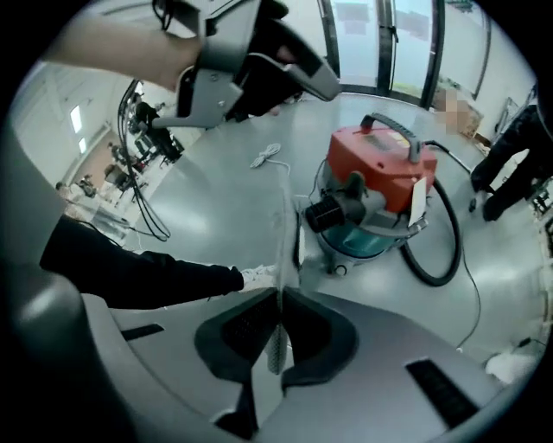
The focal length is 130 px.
> What distance separates the surface at (x=158, y=232) from the camera? Report lengths in mm. Tell me briefly.
It's roughly 876 millimeters from the lens.
> Estimate the true distance between the surface at (x=158, y=232) and the surface at (x=245, y=213). Report lengths in mm. Tell me briefly.
850 millimeters or so.
> How far away from the viewer does the surface at (x=245, y=213) sit? Report lengths in mm. Tell me briefly.
That's 739 millimeters.
> Range to the surface at (x=187, y=247)? Report lengths in mm. Tell me briefly.
About 719 millimeters from the camera.
> How far does the surface at (x=380, y=273) lie from the point of view of this shot? Report lengths in mm. Tell me briefly.
I'd estimate 450 millimeters.
